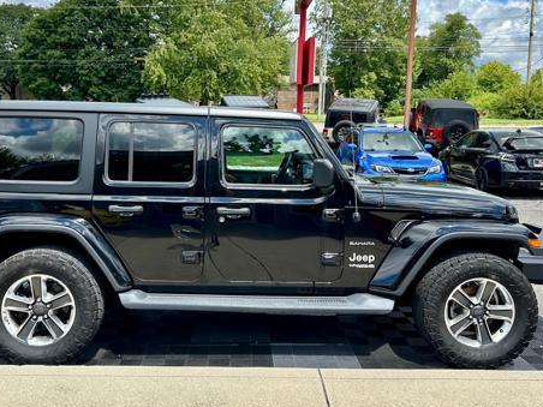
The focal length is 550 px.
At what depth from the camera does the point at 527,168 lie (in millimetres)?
12124

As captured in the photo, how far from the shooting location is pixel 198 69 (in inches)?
1489

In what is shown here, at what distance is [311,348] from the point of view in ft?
13.9

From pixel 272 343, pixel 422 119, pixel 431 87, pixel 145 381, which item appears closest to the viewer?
pixel 145 381

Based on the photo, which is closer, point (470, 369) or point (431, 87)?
point (470, 369)

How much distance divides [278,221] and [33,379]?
74.3 inches

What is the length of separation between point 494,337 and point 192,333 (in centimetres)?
225

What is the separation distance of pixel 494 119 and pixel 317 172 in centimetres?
4844

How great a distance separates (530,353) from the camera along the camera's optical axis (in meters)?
4.33

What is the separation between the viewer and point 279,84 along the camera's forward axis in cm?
5348

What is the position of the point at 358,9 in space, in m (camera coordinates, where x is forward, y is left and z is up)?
(59.74, -9.58, 21.45)

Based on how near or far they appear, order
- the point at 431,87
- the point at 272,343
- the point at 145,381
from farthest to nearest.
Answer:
the point at 431,87
the point at 272,343
the point at 145,381

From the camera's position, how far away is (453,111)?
779 inches

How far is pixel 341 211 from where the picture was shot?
392 centimetres

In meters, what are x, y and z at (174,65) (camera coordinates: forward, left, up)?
(38.54, 6.96, 9.95)

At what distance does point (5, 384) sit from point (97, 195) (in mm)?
1318

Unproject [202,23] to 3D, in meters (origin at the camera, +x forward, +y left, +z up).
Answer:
(38.48, 4.97, 12.98)

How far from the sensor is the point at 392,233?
3.96m

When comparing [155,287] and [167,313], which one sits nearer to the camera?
[155,287]

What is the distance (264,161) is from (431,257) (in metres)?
1.38

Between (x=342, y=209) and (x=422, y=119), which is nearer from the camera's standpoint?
(x=342, y=209)

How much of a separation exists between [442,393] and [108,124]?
2.82 meters

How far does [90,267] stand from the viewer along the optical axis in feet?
12.7
